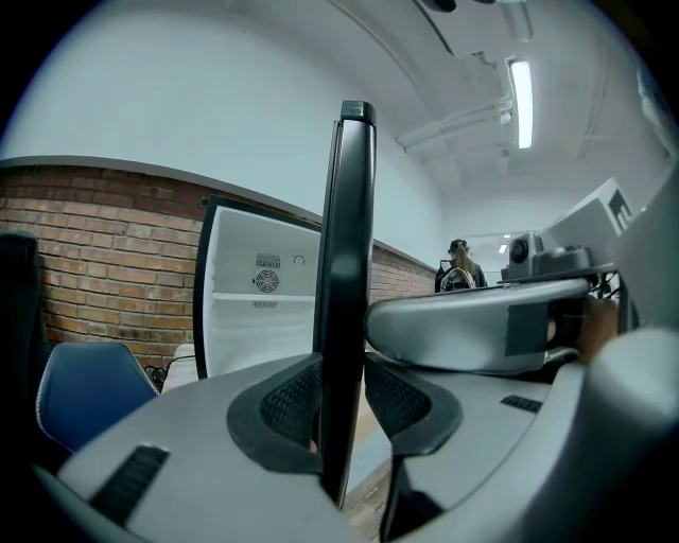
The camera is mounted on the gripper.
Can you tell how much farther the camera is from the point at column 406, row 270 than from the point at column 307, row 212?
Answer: 1039 mm
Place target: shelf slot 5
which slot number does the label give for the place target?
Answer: Slot 5
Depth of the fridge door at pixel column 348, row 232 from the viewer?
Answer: 108 mm
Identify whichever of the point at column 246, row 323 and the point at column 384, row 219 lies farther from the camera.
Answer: The point at column 384, row 219
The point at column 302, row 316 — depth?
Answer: 647 mm
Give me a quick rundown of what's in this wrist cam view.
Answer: A gripper with dark textured fingers is at the edge of an open mini fridge door, with the white fridge interior visible behind it. There's a blue chair on the left against a part-brick, part-white wall. A person with long hair and a dark cap is in the background on the right.
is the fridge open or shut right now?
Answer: Open
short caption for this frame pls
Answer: Robot gripper at a mini fridge door
